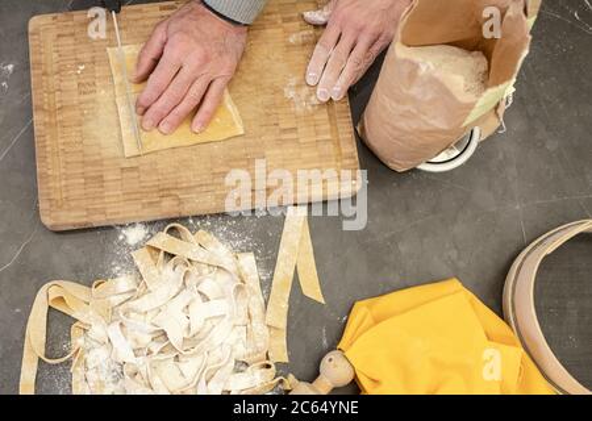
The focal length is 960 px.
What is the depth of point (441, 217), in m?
1.140
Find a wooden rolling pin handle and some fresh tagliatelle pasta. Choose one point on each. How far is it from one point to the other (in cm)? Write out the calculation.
Wooden rolling pin handle: at (328, 375), depth ≈ 104.3 cm
Fresh tagliatelle pasta: at (162, 322), depth ≈ 106.5 cm
Gap across the image ≈ 19.1 cm
Depth gap = 106.5 - 104.3 = 2.2 cm
Straight-line distance = √(gap across the image² + depth gap²) = √(19.1² + 2.2²) = 19.2 cm
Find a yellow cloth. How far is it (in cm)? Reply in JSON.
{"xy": [437, 345], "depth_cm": 103.9}
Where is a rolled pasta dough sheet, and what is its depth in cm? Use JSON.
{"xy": [155, 138], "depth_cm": 109.9}
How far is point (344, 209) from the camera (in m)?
1.132
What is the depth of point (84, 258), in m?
1.107
